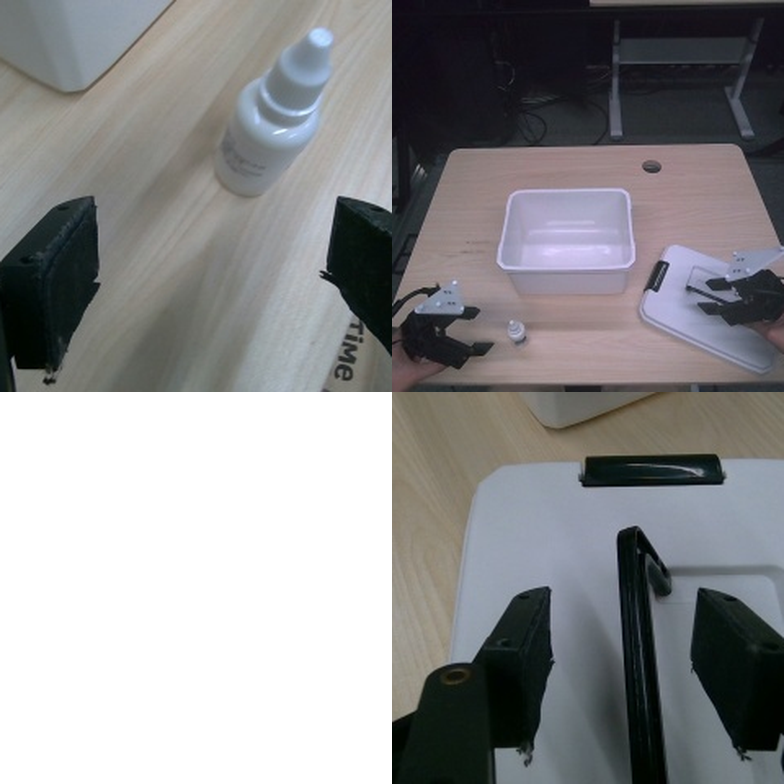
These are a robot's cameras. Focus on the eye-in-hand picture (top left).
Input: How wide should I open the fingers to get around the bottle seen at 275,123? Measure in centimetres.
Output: 2.9
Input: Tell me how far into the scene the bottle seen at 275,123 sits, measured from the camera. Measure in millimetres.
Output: 119
